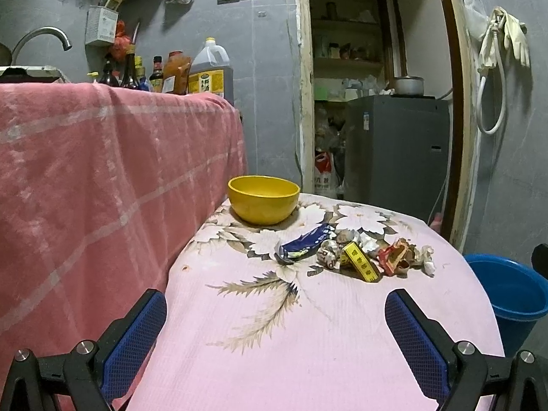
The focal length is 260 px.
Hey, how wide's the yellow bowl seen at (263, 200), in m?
0.125 meters
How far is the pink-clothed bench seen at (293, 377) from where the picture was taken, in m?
0.188 meters
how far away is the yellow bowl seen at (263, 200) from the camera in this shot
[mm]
435 millimeters
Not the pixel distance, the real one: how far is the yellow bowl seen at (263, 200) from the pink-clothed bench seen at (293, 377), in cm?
29.7 centimeters
